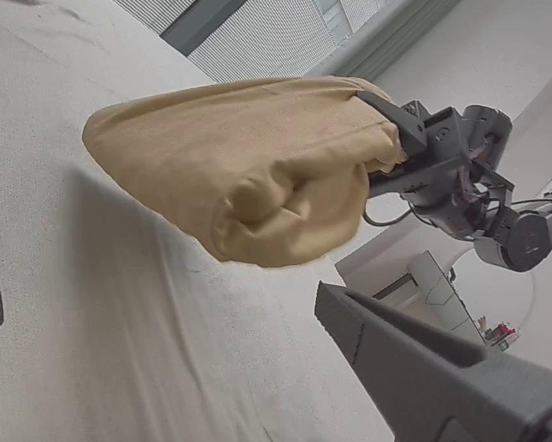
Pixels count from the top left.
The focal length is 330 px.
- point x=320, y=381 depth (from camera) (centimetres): 56.3
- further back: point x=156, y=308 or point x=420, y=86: point x=420, y=86
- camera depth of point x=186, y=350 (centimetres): 32.7
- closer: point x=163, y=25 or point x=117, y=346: point x=117, y=346
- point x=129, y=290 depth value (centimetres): 29.6
